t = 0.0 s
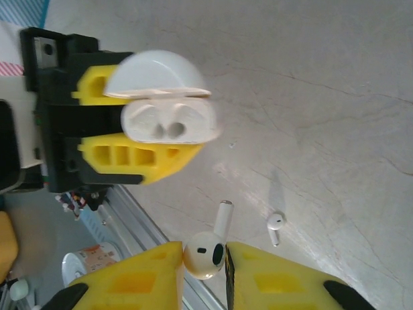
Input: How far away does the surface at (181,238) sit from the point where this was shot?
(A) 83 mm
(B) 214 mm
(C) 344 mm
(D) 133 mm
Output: C
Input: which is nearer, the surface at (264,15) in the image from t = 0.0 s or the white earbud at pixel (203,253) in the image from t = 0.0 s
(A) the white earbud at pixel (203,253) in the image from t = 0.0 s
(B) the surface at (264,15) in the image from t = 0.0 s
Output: A
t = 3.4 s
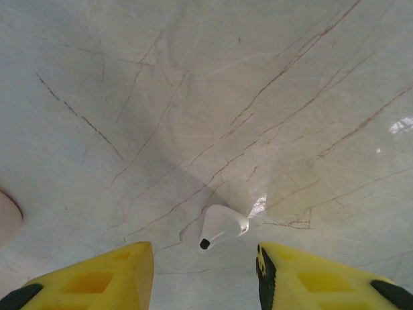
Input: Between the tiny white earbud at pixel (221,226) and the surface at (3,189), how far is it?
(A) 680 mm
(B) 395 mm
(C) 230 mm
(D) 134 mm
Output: D
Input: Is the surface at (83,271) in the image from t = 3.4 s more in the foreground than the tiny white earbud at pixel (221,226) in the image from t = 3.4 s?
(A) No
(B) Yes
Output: B
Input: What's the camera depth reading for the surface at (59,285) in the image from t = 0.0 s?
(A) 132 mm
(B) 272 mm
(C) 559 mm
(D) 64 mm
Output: C
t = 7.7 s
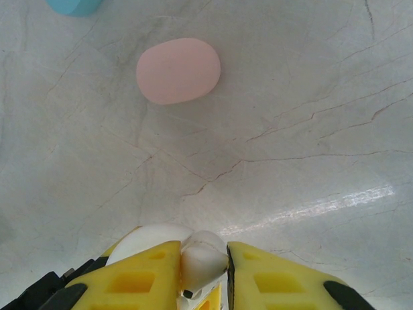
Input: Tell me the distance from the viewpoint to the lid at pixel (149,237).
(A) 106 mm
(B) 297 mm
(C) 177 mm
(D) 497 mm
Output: A
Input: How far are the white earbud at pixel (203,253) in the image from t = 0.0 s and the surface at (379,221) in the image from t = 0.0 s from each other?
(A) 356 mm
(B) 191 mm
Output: B
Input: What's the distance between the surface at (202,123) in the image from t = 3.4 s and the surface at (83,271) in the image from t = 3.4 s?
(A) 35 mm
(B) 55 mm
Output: B
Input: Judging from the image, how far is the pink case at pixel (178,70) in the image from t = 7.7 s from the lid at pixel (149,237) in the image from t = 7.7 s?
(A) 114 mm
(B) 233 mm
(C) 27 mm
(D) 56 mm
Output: A
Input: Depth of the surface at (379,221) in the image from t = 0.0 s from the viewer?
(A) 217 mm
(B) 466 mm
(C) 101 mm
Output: A
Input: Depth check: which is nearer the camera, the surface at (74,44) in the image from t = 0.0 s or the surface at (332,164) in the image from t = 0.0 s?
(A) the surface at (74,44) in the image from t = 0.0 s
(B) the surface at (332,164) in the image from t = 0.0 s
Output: A
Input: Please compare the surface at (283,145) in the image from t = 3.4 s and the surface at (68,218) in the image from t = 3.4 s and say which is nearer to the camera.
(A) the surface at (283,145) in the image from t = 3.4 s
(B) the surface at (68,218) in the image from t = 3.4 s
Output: A
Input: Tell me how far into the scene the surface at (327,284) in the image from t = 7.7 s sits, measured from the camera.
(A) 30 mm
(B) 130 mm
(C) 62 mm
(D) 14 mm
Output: C
